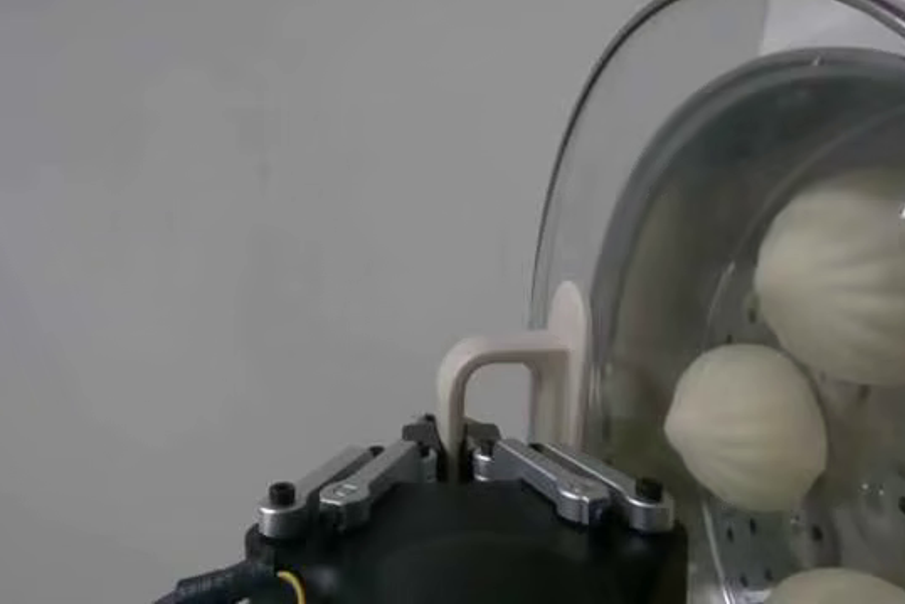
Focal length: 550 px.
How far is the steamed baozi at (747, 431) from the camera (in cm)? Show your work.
Real span ≈ 6.8 cm
Edge pixels: (698, 481), (804, 375)
Apparent span = √((804 - 698)² + (481 - 375)²) = 150 px
Depth = focal length · real span / apparent span = 550 · 6.8 / 150 = 24.9 cm
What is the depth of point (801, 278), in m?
0.19
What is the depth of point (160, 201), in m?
0.50
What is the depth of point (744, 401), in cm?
24.4
